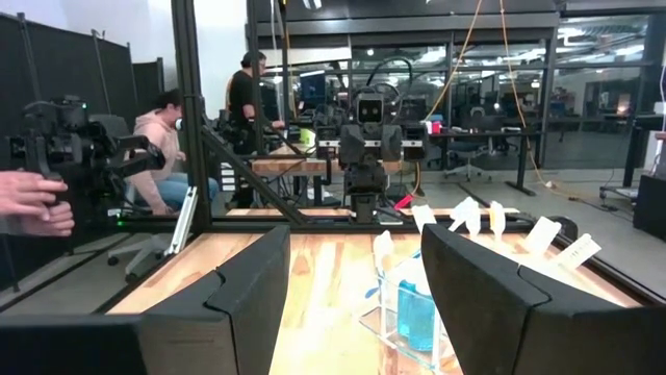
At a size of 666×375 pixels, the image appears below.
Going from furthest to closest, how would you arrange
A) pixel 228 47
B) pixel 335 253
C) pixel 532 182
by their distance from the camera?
pixel 532 182 > pixel 228 47 > pixel 335 253

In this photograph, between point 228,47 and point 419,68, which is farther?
point 419,68

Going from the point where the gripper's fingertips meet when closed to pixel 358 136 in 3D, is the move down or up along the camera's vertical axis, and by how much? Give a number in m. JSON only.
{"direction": "up", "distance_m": 0.099}

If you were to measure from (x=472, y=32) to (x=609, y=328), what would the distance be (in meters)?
4.503

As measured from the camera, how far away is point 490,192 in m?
3.935

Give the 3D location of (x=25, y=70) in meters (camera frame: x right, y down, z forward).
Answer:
(-2.024, -0.767, 2.230)

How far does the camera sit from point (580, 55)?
395.8 cm

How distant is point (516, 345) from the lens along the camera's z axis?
0.219 ft

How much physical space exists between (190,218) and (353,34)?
139.07 inches

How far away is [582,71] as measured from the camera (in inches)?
156.96

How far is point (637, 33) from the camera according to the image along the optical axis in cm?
388.1

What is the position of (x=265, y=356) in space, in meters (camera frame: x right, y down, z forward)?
(-0.015, 0.041, 0.081)

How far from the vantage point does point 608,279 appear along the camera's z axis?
0.509m

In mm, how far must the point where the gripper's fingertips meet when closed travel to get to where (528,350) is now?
55

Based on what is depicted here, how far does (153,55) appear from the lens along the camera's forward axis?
3.400 m

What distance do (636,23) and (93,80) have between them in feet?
18.648

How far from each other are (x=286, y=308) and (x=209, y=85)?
11.278 feet

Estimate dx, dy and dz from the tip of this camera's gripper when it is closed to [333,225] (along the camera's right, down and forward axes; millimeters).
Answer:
(-4, 68, 639)

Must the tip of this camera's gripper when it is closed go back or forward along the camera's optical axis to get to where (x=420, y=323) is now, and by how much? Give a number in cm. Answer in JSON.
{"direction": "forward", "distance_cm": 26.4}

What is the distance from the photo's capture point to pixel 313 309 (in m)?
0.461

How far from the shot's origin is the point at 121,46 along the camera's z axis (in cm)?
316.0

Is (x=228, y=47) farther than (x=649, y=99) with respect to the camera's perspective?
No

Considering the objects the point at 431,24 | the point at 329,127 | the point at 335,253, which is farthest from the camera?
the point at 431,24

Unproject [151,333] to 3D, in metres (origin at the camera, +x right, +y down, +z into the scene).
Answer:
(-0.020, 0.016, 0.037)

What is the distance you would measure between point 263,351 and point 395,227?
0.671 meters

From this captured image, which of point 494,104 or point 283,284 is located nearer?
point 283,284

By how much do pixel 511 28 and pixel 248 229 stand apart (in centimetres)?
429.4
